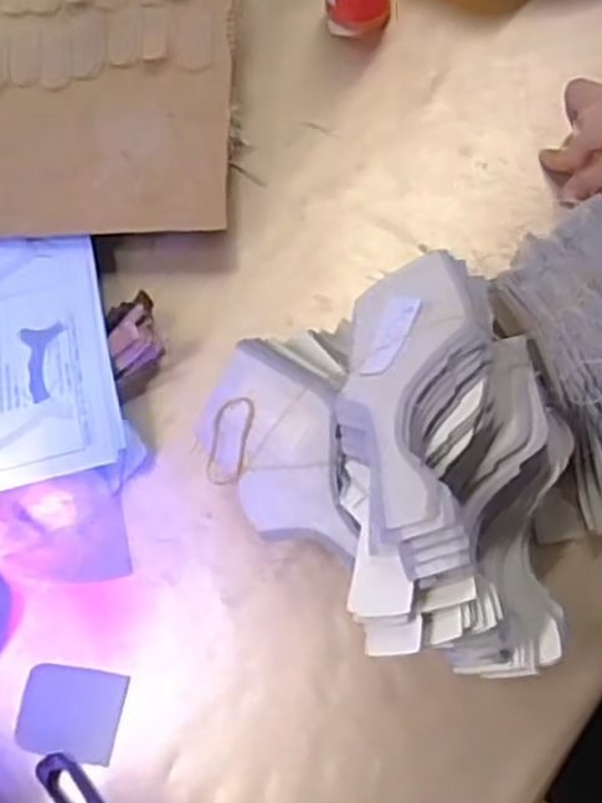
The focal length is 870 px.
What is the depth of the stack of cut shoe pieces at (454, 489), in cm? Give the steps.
Endpoints: (454, 256), (454, 669)
Physical span ~ 22.4 cm
Apparent span = 669 - 256 = 413 px
Distance from the camera = focal length * physical span / apparent span = 870 * 22.4 / 413 = 47.2 cm
